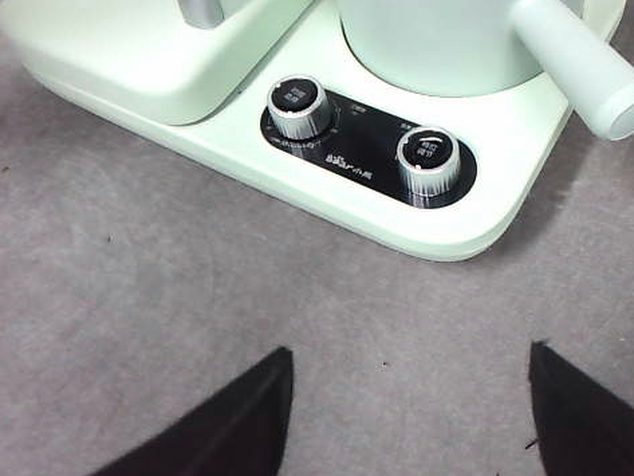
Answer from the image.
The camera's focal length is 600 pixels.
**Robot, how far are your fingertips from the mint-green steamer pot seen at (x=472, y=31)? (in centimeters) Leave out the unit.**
23.2

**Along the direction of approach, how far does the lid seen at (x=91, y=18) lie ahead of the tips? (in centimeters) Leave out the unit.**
28.5

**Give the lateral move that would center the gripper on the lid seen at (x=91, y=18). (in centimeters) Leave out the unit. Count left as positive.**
19.2

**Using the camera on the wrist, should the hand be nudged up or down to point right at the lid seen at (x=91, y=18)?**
up

